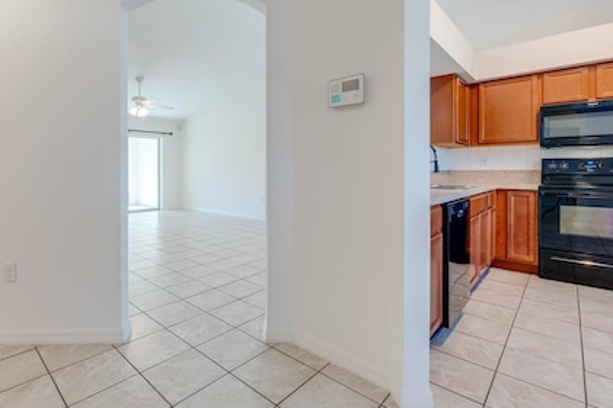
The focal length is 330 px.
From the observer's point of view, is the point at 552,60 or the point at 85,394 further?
the point at 552,60

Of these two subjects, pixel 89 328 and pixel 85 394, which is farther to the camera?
pixel 89 328

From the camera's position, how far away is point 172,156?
8.28 metres

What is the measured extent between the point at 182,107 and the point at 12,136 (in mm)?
5816

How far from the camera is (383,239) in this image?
173 cm

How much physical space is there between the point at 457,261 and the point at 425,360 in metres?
0.89

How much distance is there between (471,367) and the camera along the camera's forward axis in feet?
6.61

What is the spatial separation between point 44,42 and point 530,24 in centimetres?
413

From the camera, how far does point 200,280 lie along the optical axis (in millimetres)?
3158

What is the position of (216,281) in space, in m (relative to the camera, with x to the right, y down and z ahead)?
(-0.90, 0.73, 3.14)

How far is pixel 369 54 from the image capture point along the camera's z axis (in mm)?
1673

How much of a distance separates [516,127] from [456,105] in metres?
0.70

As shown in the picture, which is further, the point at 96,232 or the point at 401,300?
the point at 96,232

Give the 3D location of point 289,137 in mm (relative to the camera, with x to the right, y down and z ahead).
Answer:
(-130, -424, 2015)

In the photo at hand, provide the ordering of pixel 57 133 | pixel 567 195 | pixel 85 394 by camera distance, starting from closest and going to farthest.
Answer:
pixel 85 394 → pixel 57 133 → pixel 567 195

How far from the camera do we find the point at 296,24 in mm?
1936

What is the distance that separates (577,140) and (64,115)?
4441 mm

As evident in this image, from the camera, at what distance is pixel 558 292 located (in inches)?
129

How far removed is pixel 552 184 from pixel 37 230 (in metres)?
4.43

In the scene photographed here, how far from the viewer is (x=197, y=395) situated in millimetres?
1592

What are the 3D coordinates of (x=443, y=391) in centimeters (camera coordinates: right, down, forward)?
(63, 89, 180)

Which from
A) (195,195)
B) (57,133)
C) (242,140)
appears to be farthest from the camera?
(195,195)

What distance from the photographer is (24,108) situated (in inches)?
68.9
